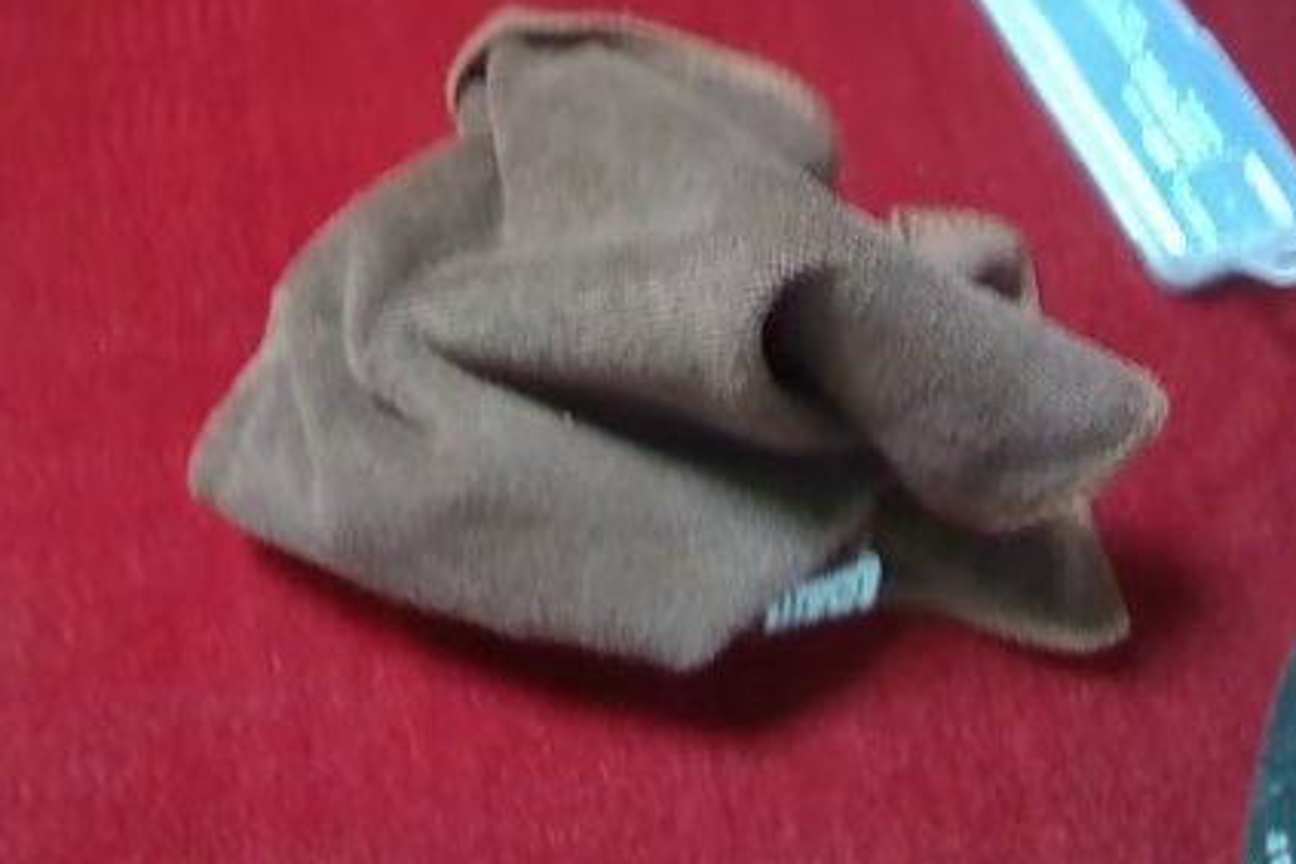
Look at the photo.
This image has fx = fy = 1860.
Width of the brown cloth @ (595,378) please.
About 15.0 cm.
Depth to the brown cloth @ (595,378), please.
About 31.8 cm.
